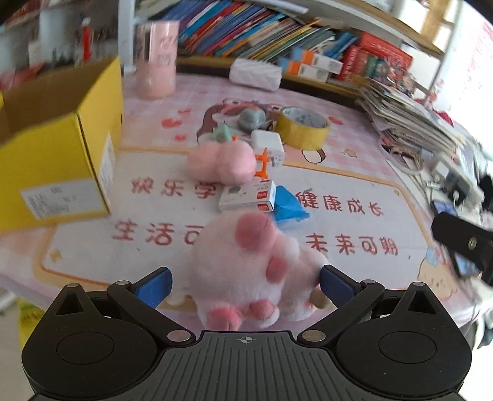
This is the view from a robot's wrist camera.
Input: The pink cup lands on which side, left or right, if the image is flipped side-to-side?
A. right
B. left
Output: A.
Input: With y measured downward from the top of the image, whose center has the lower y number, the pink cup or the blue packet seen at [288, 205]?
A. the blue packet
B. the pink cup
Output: B.
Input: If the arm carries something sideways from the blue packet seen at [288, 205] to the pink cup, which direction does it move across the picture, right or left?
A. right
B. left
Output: B.
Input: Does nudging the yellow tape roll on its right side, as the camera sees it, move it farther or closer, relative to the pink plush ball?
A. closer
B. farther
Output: A.
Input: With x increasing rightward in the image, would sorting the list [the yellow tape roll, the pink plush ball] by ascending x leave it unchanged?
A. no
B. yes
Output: A.
